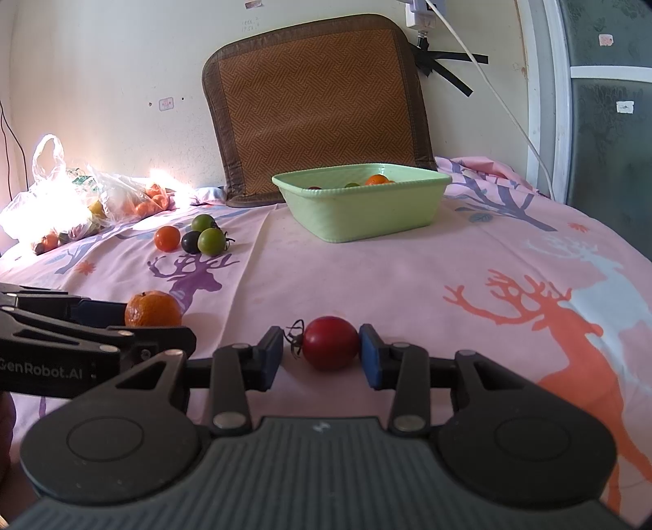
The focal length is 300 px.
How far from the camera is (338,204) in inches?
10.09

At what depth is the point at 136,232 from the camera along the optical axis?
402mm

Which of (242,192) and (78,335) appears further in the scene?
(242,192)

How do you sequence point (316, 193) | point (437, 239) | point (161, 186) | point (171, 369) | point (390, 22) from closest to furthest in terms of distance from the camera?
point (171, 369) → point (316, 193) → point (437, 239) → point (390, 22) → point (161, 186)

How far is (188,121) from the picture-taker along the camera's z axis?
1.688 feet

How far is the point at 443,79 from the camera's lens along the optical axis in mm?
470

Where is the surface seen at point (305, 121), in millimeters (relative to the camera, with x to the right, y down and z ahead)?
(-22, -248, 499)

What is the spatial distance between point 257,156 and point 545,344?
0.526 m

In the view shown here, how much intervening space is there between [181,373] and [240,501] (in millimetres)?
48

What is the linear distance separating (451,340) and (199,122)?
568mm

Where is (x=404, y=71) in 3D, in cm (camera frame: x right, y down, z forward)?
(15.5, -33.9, 45.1)

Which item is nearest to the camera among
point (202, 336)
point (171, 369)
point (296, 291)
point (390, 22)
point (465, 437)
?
point (465, 437)

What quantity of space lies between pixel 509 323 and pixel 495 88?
0.553 m

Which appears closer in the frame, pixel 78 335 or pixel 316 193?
pixel 78 335

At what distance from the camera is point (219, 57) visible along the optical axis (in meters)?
0.449

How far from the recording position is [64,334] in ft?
0.289

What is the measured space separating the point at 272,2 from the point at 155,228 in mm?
463

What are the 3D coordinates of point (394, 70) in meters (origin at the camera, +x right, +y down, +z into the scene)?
(0.135, -0.338, 0.451)

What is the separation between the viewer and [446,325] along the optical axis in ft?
0.554

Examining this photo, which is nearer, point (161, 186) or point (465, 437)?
point (465, 437)

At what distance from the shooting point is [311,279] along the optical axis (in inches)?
9.03

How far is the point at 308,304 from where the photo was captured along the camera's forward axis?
0.655ft

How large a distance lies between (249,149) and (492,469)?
570mm
